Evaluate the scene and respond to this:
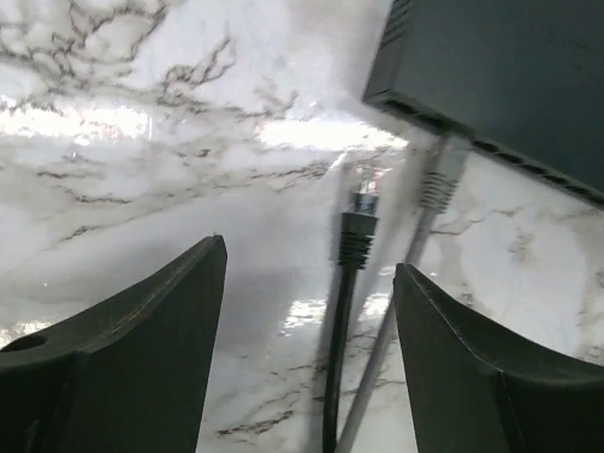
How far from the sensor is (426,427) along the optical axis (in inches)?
4.10

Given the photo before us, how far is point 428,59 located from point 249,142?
74 millimetres

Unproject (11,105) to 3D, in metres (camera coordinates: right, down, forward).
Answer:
(-0.093, -0.039, 0.154)

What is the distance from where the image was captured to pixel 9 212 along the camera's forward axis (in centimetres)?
15.6

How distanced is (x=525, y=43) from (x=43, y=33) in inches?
6.99

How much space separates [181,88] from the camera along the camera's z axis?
0.556 feet

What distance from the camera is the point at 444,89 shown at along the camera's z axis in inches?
6.86

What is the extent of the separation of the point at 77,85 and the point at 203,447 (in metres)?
0.14

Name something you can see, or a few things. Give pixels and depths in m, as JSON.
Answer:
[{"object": "loose black plug", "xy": [359, 203], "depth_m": 0.186}, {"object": "grey plug", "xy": [440, 173], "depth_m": 0.186}]

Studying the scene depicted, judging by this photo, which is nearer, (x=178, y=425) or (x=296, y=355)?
(x=178, y=425)

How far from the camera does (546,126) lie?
0.627 feet

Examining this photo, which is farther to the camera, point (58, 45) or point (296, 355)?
point (296, 355)

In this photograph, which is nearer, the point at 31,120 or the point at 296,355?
the point at 31,120

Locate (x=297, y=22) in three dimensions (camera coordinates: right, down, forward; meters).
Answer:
(-0.002, -0.079, 0.181)

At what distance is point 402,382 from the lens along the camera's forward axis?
8.19 inches

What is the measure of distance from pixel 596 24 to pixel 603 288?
0.14 m

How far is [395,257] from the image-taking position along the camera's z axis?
202mm

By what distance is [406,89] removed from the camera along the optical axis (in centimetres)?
16.9
